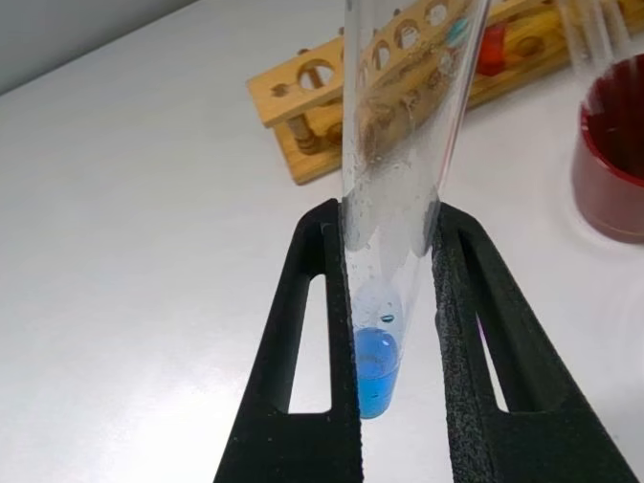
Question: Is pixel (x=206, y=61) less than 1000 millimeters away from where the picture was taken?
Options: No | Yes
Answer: Yes

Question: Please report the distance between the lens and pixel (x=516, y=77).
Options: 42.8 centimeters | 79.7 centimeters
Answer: 42.8 centimeters

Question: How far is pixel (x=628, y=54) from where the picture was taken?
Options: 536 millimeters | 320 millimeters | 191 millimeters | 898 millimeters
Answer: 320 millimeters

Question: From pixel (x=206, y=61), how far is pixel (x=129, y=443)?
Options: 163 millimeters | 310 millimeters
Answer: 310 millimeters

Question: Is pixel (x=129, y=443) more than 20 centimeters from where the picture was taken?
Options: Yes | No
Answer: Yes

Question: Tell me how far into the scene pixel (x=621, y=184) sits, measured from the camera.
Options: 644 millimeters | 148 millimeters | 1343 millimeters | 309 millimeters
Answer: 309 millimeters

